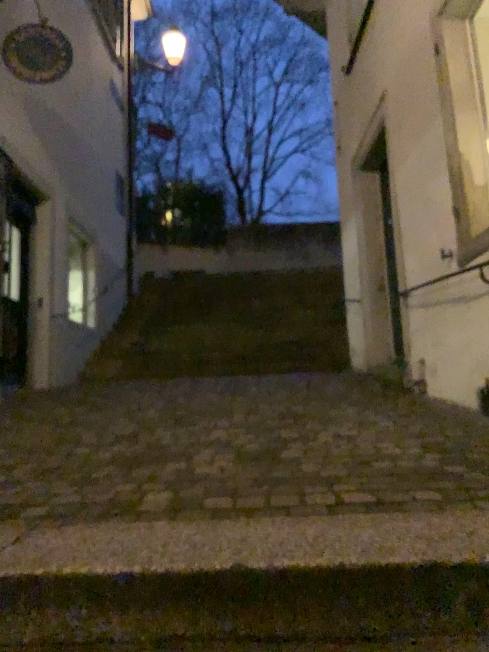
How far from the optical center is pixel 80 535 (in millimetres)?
1476

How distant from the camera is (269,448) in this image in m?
2.47

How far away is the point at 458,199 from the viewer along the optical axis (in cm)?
346

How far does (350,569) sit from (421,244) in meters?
3.33

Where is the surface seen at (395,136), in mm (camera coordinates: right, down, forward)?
(1191, -1494, 4438)

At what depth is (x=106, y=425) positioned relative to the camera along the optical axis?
3.22 metres

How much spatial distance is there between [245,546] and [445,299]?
9.16 ft

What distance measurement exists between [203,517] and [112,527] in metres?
0.25

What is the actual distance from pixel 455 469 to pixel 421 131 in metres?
2.81

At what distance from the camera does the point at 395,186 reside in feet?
14.9

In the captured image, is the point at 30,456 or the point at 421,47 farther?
the point at 421,47

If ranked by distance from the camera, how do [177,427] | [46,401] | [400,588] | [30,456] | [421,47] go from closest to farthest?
[400,588], [30,456], [177,427], [421,47], [46,401]

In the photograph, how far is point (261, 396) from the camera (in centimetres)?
410

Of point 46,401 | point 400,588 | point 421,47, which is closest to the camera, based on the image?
point 400,588

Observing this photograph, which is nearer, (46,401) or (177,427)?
(177,427)

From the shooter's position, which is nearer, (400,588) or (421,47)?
(400,588)

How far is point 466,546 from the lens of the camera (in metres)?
1.29

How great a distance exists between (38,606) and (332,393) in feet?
10.1

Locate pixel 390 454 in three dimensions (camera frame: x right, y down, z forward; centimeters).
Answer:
(58, 51, 227)

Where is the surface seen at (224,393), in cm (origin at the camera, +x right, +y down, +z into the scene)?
(-15, 51, 432)

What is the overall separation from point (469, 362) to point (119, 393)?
103 inches

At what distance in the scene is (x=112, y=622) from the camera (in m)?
1.25

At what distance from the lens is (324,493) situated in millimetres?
1769
